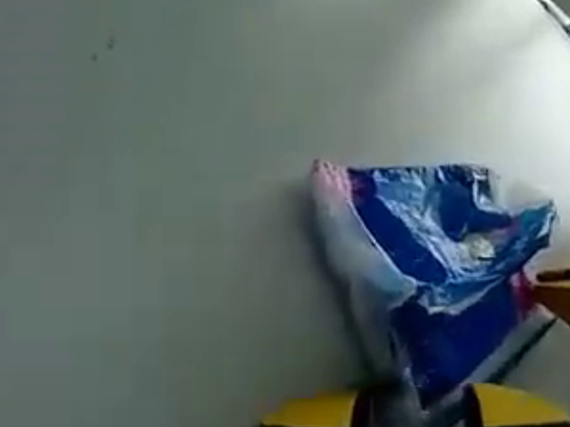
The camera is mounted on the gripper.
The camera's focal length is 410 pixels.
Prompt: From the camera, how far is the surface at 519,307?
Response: Roughly 17.0 cm.

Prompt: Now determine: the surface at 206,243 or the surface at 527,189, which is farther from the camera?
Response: The surface at 527,189 sits farther back.

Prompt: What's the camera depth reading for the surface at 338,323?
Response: Around 13.6 cm.

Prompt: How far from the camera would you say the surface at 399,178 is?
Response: 17.6 cm.

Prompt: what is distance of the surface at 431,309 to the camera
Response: Around 12.7 cm.

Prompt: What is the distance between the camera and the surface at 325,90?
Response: The depth is 19.1 cm.

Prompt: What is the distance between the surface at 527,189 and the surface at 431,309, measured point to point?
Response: Just about 18.1 cm.

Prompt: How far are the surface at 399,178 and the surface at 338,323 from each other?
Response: Roughly 7.6 cm in a straight line.

